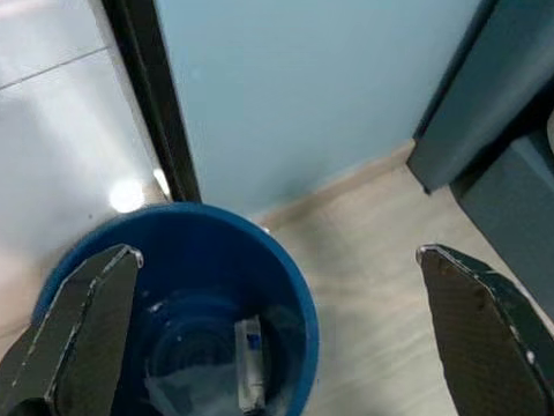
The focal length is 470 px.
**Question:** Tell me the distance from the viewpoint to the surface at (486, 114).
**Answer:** The camera is 68.6 centimeters from the surface at (486, 114).

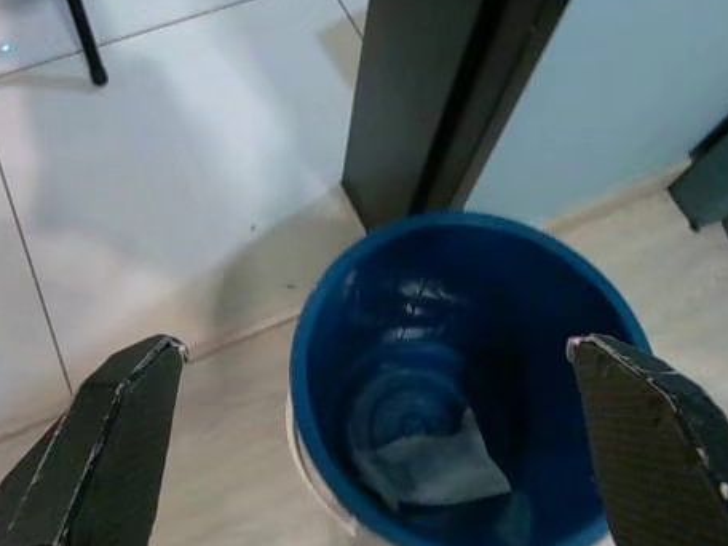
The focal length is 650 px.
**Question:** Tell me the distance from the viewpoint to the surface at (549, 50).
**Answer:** The camera is 48.1 centimeters from the surface at (549, 50).

